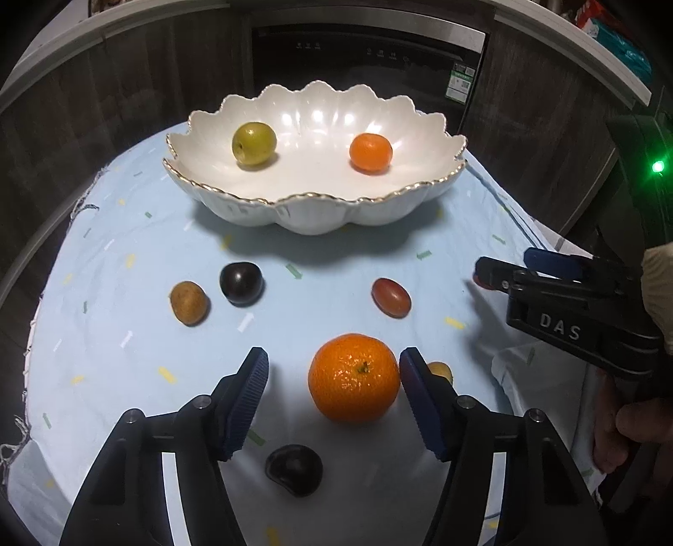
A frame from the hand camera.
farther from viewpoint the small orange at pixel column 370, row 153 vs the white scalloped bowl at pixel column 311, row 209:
the small orange
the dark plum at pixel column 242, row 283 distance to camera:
152 millimeters
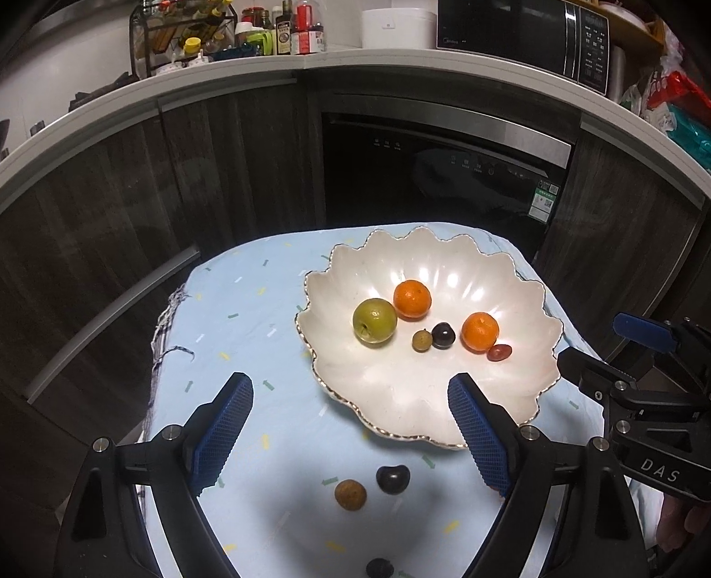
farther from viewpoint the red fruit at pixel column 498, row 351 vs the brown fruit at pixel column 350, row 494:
the red fruit
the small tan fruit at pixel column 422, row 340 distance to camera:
287 millimeters
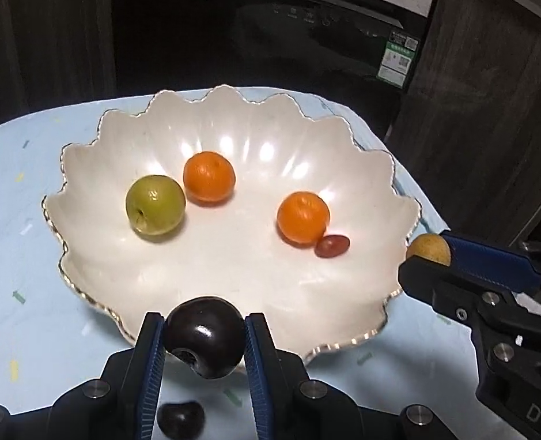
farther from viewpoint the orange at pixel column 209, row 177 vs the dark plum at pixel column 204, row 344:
the orange
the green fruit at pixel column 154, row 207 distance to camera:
252 millimeters
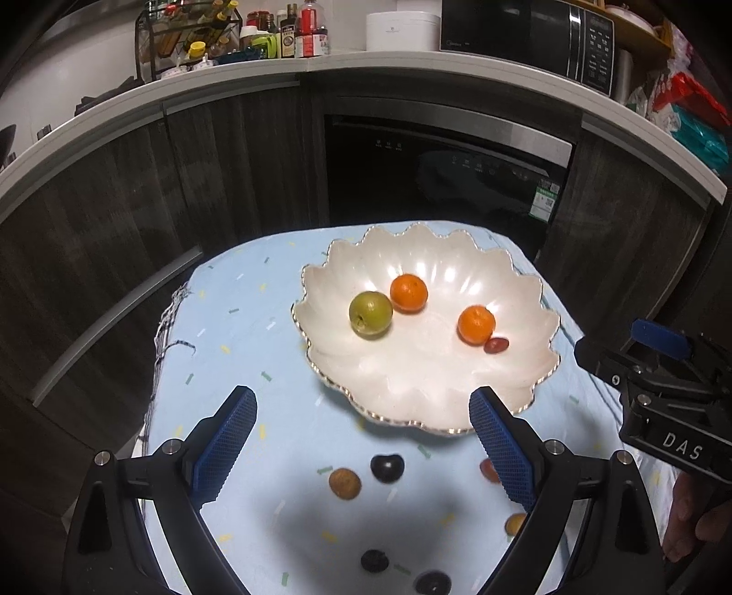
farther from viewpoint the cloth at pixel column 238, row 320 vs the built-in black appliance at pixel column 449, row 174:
the built-in black appliance
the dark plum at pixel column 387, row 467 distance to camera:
202 millimeters
